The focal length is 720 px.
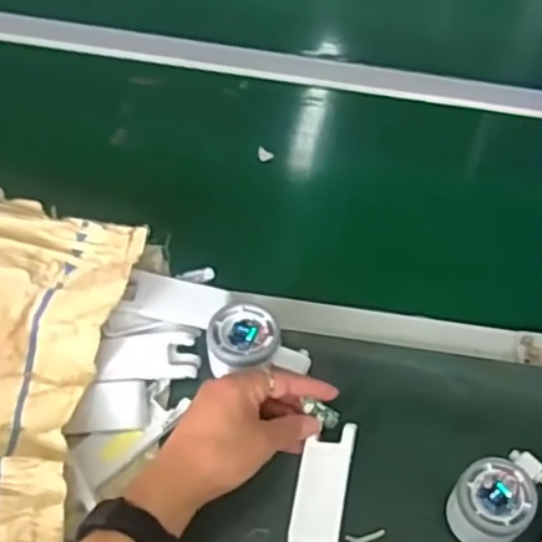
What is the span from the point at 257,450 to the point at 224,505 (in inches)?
2.57

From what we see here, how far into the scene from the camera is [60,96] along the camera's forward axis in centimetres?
148.1

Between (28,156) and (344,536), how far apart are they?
1224mm

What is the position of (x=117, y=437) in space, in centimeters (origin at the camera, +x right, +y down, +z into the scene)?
(-12.1, 13.6, 57.7)

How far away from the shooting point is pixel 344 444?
55.5 centimetres

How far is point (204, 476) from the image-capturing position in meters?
0.483

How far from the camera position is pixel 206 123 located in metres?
0.869

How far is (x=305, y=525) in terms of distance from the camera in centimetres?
52.6

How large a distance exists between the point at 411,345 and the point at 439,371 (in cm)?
3.8

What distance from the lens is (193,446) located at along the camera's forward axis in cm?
48.3

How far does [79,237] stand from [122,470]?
184mm

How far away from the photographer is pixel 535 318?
67.1 cm

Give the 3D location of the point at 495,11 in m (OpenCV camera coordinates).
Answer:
(0.354, -0.399, 1.140)

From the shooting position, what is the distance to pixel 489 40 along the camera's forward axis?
3.833 feet

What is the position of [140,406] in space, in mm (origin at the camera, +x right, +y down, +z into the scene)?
(-105, 113, 588)

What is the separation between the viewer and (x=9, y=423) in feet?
1.881

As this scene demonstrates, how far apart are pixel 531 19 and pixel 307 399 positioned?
2.813 feet
